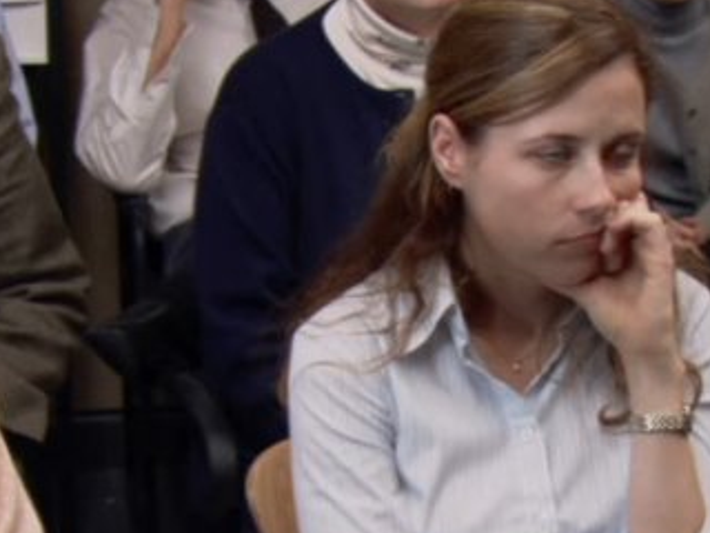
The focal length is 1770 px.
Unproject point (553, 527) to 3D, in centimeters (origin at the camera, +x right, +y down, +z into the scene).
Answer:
(18, 24, 165)

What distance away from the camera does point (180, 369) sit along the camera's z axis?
2.70m

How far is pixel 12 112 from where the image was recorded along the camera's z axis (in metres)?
2.26

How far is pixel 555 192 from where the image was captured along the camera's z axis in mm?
1626

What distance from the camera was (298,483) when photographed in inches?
65.2

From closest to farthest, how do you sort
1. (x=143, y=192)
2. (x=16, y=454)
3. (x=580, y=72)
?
(x=580, y=72) < (x=16, y=454) < (x=143, y=192)

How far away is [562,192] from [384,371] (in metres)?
0.23

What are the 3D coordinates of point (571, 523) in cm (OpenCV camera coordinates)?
(20, 24, 166)

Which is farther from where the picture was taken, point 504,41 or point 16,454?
point 16,454

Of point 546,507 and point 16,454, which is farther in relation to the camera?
point 16,454

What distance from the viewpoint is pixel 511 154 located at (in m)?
1.64

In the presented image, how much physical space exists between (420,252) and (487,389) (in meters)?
0.16

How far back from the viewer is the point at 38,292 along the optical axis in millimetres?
2276

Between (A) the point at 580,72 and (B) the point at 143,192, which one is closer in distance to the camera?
(A) the point at 580,72

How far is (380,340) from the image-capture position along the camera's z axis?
1.69 metres

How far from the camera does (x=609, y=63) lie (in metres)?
1.63

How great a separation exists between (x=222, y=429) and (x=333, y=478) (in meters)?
0.71

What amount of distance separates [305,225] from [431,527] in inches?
28.8

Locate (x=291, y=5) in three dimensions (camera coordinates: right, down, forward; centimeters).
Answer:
(-12, -48, 329)

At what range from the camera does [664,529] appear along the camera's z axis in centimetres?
160

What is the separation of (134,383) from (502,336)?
1.24 metres

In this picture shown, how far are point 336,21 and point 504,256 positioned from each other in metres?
0.76

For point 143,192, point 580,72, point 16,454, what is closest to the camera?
point 580,72
